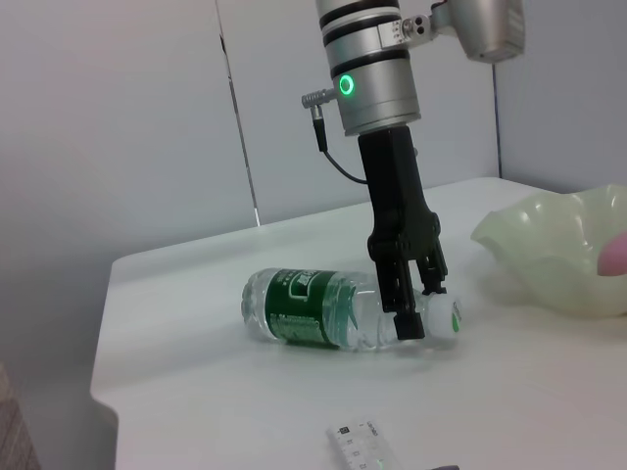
Euclidean distance pixel (157, 416) to the bottle seen at (313, 311)	13 cm
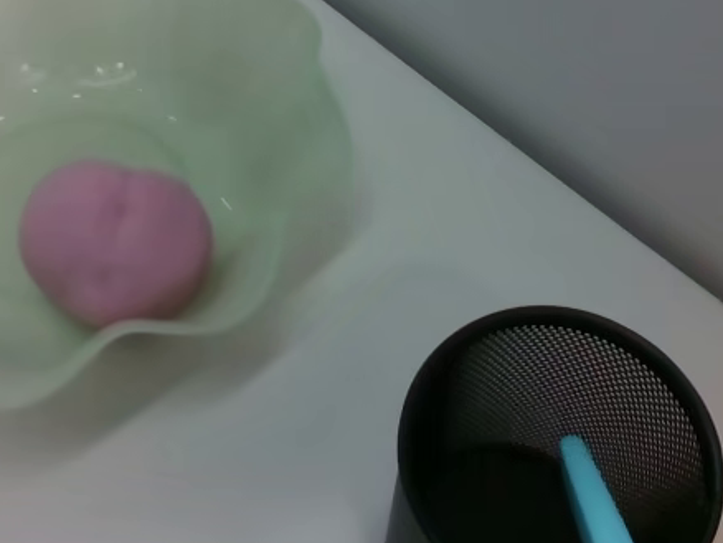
Euclidean distance pixel (53, 236) to the green fruit plate seen at (289, 42)	12 cm
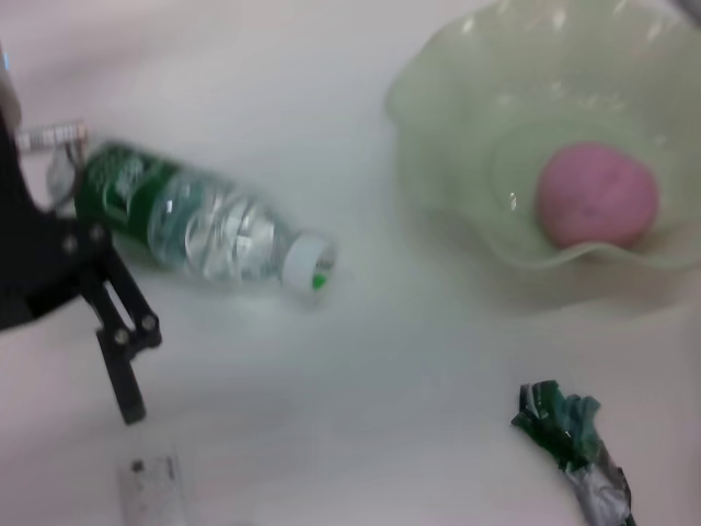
Euclidean distance the bottle seen at (202, 218) to pixel (52, 275)	15 cm
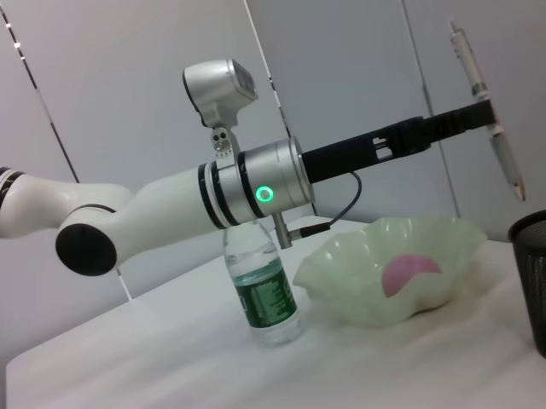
Euclidean distance the peach seen at (409, 273) to the pale fruit plate seen at (341, 273)	13 cm
